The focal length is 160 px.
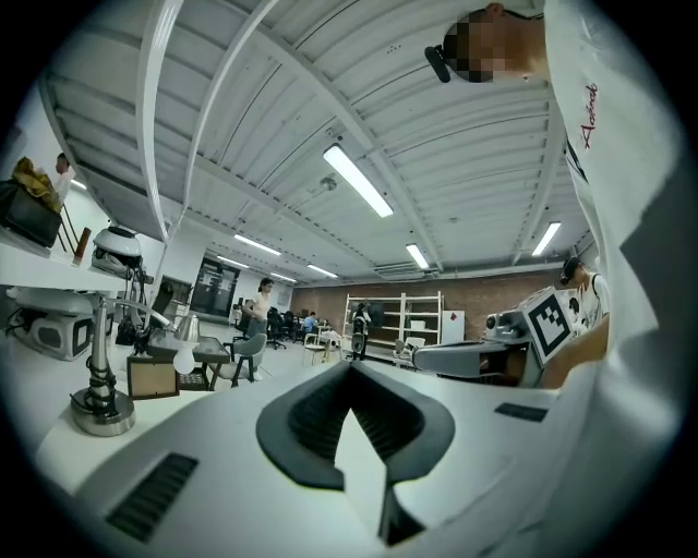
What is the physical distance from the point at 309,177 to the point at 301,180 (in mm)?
145

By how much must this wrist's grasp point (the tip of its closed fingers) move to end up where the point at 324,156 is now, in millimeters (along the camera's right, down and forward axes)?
(-217, -1210, 1280)

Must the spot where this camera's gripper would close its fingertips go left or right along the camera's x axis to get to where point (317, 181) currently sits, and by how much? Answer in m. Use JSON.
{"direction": "left", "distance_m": 0.417}

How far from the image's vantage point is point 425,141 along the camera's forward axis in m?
1.372

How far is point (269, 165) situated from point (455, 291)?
511.3 centimetres

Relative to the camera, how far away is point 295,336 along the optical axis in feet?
16.453

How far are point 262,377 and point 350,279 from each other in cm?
427.9

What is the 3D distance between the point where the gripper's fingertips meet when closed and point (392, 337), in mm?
4979

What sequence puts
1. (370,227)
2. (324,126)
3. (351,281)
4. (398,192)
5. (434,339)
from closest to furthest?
(324,126), (398,192), (370,227), (434,339), (351,281)

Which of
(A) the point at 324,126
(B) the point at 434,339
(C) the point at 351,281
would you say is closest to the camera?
(A) the point at 324,126

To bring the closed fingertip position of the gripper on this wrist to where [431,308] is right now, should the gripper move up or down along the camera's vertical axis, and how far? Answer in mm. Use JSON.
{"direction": "down", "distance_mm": 921}

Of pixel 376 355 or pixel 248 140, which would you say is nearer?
pixel 248 140

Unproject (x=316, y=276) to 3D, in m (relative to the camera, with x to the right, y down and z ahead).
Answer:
(-1.054, 0.051, 5.855)

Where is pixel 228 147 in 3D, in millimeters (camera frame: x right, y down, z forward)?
(-1565, -1701, 1574)

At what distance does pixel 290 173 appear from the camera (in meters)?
2.072

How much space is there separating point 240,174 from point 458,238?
13.693ft

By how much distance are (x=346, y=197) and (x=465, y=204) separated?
1.885 meters

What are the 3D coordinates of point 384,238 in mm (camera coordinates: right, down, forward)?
(844, -810, 3505)

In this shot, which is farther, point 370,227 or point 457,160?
point 370,227

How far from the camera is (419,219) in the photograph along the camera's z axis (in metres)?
2.405

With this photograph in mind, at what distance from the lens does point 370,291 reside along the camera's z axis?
5484 mm

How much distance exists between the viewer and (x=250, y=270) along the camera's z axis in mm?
5410

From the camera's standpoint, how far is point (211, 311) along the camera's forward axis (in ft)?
15.065

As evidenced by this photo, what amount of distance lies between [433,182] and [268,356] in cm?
435.7

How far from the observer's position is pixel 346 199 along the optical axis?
2.517m

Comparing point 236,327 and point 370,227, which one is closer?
point 370,227

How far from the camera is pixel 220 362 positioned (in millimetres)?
966
